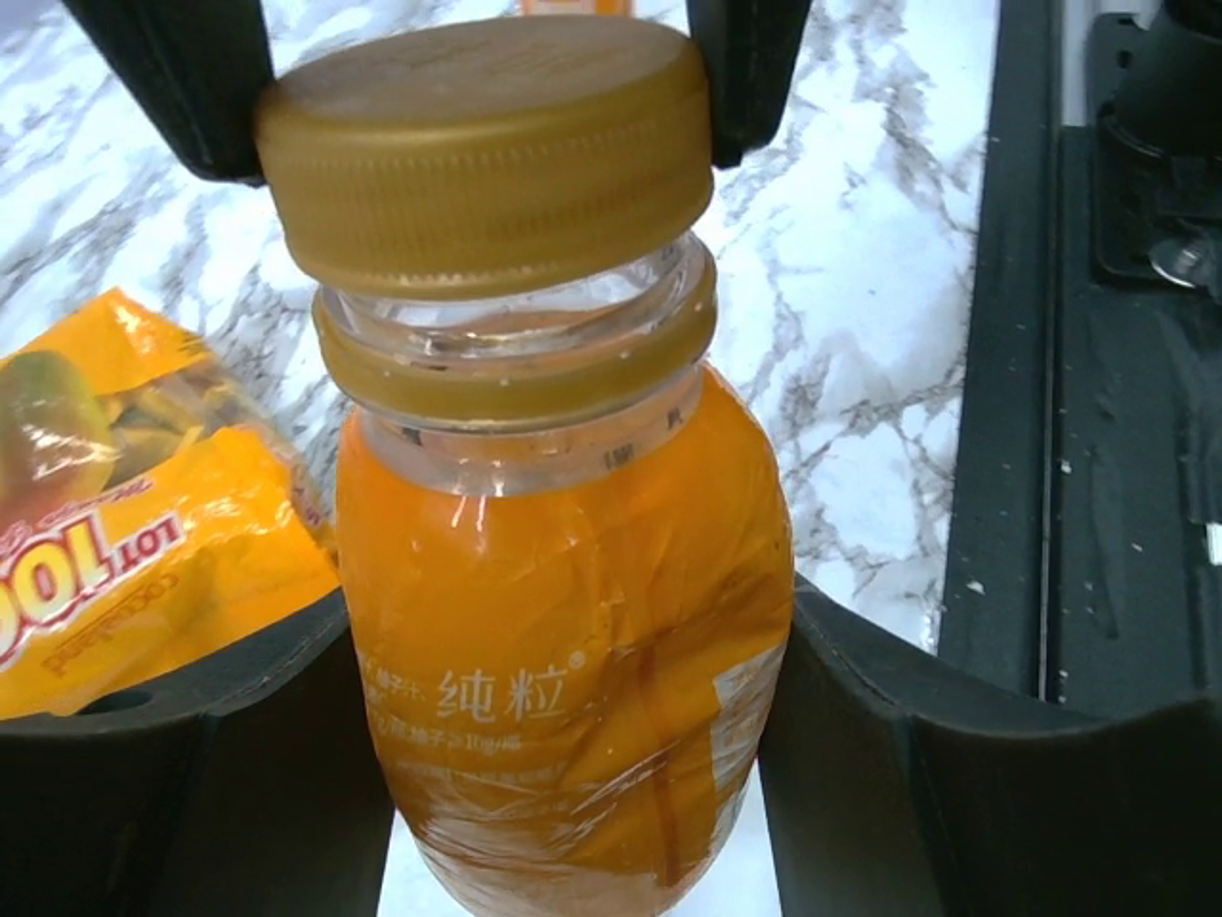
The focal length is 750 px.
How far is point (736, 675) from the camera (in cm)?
9.0
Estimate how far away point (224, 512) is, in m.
0.240
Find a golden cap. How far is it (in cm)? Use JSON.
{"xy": [516, 153], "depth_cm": 5.1}
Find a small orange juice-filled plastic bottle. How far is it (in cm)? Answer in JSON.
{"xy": [566, 554], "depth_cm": 7.0}
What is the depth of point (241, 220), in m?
0.418
